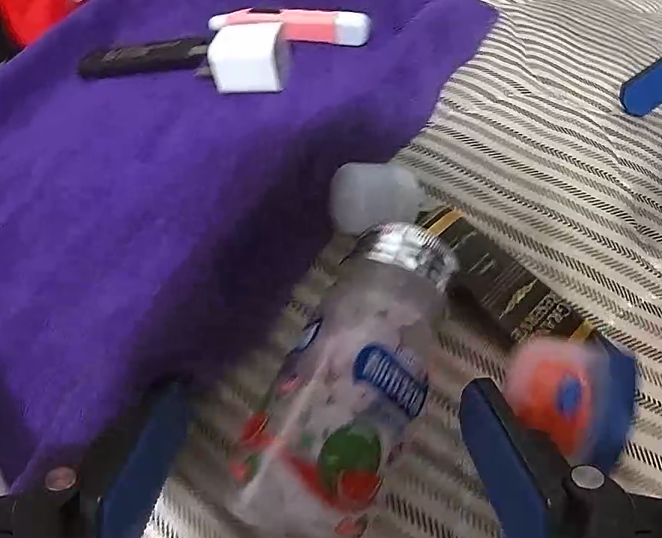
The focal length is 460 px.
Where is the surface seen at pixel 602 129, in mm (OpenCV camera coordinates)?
(120, -61, 173)

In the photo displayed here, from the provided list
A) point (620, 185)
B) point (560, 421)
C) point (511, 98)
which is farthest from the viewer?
point (511, 98)

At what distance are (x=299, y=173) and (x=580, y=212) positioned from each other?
103 mm

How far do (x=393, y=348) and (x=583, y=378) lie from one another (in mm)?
50

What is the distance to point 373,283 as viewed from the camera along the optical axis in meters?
0.110

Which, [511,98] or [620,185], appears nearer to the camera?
[620,185]

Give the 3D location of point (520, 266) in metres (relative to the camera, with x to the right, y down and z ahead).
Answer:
(0.057, -0.001, 0.131)

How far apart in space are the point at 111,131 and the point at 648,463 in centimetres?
25.2

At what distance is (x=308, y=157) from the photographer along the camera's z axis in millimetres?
133

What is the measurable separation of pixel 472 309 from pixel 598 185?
0.078 metres

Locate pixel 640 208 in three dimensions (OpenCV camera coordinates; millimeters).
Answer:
(121, -23, 151)

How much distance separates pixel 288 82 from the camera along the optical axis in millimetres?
200

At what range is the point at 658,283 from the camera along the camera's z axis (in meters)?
0.133

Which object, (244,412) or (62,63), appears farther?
(62,63)

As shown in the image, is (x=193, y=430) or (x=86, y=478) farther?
(x=193, y=430)

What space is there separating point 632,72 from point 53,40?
1.079 ft

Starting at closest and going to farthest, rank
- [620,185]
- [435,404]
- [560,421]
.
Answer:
[560,421] < [435,404] < [620,185]

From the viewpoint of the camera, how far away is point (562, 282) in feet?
0.456

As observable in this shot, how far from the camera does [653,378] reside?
0.117m

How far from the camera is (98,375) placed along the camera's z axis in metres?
0.099

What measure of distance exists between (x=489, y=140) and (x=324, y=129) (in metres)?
0.078

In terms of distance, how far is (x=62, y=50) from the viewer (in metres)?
0.219

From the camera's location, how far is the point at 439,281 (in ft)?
0.383
